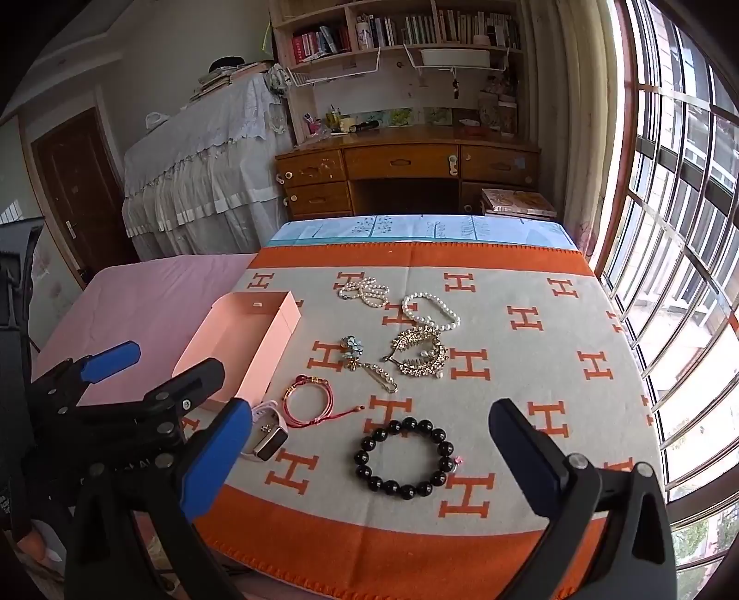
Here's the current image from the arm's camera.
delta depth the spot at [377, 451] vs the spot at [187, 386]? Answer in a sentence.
From the viewpoint, the spot at [377, 451] is farther than the spot at [187, 386] by approximately 151 mm.
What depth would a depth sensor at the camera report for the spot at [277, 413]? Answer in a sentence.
Seen from the camera, the spot at [277, 413] lies at a depth of 284 mm.
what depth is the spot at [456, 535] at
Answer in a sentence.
From where the picture was taken, the spot at [456, 535] is about 184 mm away.
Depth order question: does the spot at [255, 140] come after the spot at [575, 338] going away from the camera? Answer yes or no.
Yes.
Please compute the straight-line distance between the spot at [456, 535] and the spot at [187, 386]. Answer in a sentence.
Between the spot at [456, 535] and the spot at [187, 386], the distance is 236 mm.
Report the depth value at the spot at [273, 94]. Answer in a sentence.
Along the camera's viewing axis, the spot at [273, 94] is 1055 mm out.
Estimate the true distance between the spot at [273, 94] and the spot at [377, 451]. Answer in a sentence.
The distance of the spot at [273, 94] from the spot at [377, 451] is about 1600 mm.
